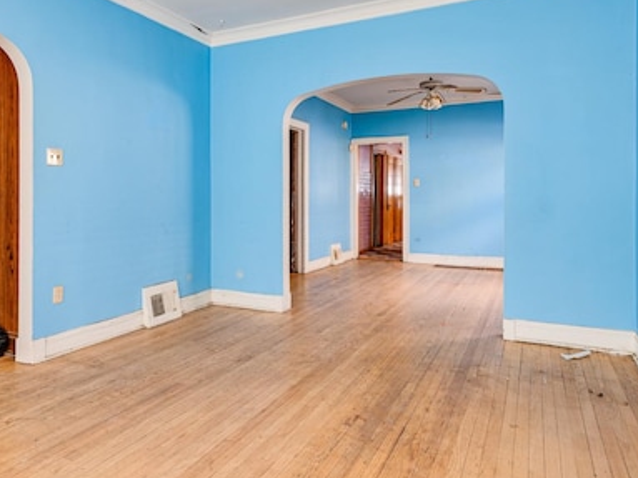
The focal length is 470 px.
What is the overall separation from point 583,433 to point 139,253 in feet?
11.4

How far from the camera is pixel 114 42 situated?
3.74 metres

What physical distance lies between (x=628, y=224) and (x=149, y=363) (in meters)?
3.63

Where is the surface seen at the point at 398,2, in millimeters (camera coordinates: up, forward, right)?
(2112, 4007, 708)

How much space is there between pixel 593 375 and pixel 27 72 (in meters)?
4.33

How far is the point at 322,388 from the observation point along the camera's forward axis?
2933mm

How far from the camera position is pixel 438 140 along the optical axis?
818 cm

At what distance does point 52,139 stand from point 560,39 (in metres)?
3.93

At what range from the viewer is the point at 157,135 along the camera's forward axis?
13.9ft

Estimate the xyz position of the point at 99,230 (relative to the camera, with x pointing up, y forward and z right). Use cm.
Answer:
(8, 372, -178)

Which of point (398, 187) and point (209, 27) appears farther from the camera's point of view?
point (398, 187)

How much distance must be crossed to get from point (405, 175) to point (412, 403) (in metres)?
6.15

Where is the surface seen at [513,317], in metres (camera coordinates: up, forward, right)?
(-0.62, 3.89, 1.57)

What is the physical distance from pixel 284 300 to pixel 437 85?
139 inches

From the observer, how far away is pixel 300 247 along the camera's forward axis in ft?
23.6

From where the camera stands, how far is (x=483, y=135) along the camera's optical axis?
25.9 feet

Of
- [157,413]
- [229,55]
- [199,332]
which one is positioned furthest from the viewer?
[229,55]

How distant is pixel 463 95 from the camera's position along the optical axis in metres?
7.53

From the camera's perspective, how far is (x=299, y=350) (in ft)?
11.9

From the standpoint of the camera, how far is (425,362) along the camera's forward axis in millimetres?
3411

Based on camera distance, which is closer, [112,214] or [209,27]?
[112,214]

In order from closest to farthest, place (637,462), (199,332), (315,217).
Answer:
(637,462)
(199,332)
(315,217)

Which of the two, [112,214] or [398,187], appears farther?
[398,187]
